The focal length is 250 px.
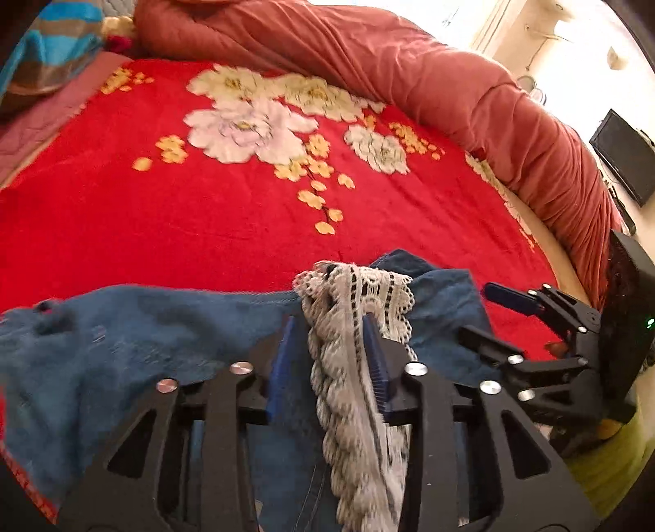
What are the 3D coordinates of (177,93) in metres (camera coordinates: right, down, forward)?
(-0.220, -0.248, 0.261)

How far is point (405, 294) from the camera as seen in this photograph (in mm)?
155

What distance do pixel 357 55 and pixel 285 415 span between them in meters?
0.570

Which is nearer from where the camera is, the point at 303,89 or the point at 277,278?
the point at 277,278

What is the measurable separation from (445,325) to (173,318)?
0.178 metres

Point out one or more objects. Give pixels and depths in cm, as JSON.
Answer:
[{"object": "pants", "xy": [143, 327], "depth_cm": 9.3}, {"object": "rolled quilt", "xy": [409, 61], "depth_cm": 39.3}]

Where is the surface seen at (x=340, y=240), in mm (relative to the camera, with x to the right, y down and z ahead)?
(11, -17, 204)

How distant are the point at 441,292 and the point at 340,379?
111mm

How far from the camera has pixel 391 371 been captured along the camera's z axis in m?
0.081

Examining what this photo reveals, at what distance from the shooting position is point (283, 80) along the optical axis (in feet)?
1.190

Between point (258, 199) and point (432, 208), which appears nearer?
point (258, 199)

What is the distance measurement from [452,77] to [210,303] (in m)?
0.636

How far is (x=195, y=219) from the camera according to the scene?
168 millimetres

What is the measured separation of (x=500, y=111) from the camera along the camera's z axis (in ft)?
1.485

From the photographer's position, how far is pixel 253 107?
0.935ft

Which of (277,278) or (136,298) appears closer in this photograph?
(136,298)

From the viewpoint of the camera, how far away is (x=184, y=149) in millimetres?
204

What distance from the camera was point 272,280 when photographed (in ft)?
0.536
